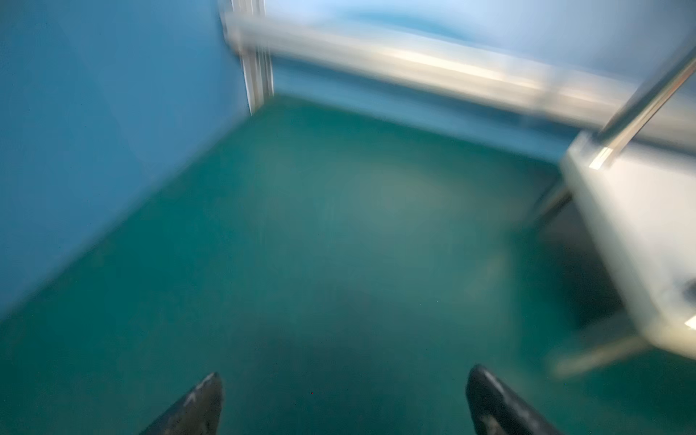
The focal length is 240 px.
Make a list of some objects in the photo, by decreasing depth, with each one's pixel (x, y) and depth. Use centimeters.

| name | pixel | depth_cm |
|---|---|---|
| metal frame | [256, 62] | 36.2 |
| metal frame | [486, 77] | 29.1 |
| metal frame | [552, 201] | 26.9 |

